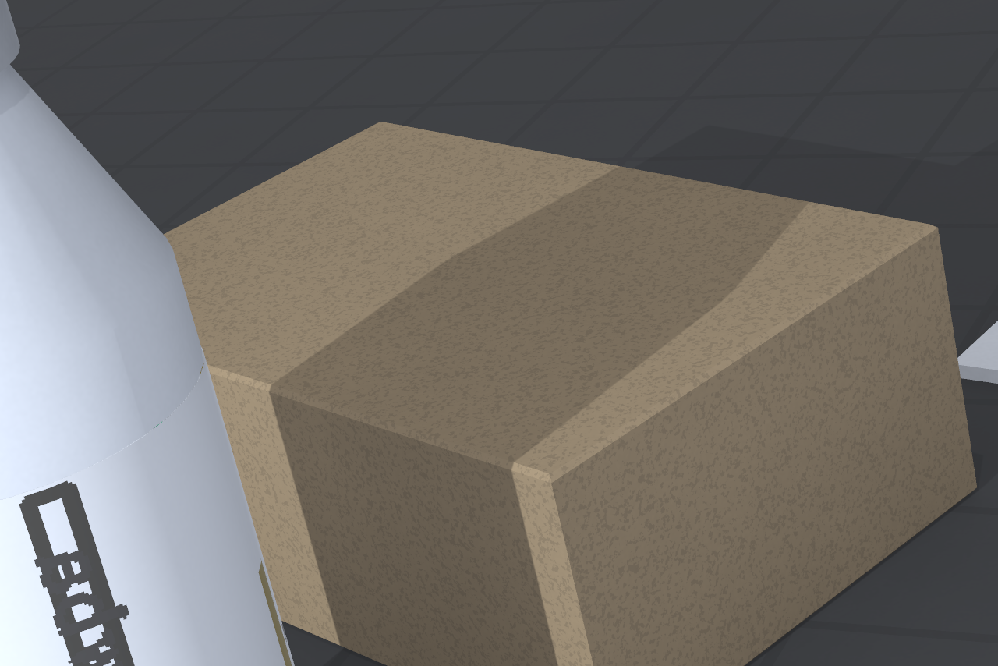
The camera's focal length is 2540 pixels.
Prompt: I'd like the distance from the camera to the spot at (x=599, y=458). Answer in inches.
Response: 13.5 inches.

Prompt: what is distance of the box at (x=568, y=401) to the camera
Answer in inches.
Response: 14.1 inches.

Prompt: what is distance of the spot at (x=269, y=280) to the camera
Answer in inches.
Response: 16.6 inches.

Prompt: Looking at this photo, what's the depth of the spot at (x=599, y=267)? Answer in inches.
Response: 15.6 inches.

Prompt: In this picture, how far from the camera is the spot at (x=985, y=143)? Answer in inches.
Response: 20.9 inches.

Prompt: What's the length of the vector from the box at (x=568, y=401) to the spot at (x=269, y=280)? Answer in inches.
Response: 3.2 inches.

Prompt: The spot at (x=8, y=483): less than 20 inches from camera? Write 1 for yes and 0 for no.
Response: 1

